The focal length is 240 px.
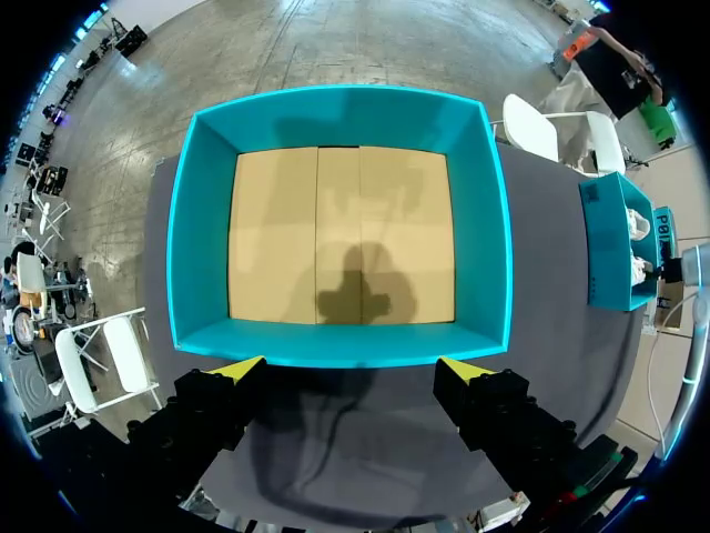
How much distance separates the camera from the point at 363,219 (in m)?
0.339

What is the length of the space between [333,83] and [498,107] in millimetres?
1211

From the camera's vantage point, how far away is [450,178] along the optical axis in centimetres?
32.9

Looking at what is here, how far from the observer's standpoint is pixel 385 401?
0.342 m

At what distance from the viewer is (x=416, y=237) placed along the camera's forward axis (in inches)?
13.34

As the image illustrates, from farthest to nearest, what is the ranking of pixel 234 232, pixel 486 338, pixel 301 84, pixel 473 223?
pixel 301 84, pixel 234 232, pixel 473 223, pixel 486 338

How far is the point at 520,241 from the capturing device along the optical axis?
34.4 centimetres

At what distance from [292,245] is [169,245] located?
17.9 cm

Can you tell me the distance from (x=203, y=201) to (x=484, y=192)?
358 mm

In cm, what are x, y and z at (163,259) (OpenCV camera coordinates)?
(-36.2, -2.5, 34.1)

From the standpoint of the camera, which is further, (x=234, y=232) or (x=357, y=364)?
(x=234, y=232)

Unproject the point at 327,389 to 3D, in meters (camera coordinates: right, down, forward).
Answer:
(-0.040, 0.187, 0.342)

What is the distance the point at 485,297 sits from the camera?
249 millimetres

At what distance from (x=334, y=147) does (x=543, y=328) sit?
1.690ft

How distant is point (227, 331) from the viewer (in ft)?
0.869

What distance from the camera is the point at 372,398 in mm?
342

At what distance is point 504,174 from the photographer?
34.5cm

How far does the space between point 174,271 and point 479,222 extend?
36.6cm

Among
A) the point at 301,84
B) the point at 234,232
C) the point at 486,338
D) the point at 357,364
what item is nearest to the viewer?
the point at 357,364

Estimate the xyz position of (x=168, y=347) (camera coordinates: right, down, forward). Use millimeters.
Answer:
(-367, 148, 340)

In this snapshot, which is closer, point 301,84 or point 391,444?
point 391,444

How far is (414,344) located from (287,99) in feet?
1.052

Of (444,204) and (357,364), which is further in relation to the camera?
(444,204)
